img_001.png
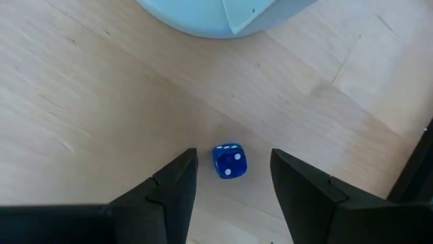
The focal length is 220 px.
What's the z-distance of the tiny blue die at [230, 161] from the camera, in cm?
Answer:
10.9 centimetres
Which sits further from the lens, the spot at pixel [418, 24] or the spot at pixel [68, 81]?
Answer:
the spot at pixel [418, 24]
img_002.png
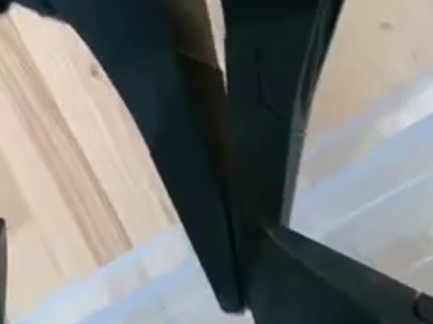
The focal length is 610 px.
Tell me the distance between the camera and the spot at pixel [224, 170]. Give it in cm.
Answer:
11.5 centimetres
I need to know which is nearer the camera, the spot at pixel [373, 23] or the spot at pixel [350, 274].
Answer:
the spot at pixel [350, 274]
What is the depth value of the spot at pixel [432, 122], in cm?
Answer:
29.8 centimetres
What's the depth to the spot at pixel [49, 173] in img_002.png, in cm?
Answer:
34.5 centimetres
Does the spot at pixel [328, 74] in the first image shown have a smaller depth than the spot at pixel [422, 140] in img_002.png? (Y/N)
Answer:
Y
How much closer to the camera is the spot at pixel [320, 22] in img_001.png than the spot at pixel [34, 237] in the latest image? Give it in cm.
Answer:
22.4 centimetres
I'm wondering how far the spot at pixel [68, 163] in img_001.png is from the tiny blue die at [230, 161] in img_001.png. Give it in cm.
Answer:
7.5 centimetres
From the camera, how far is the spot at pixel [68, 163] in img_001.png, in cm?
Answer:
9.9 centimetres
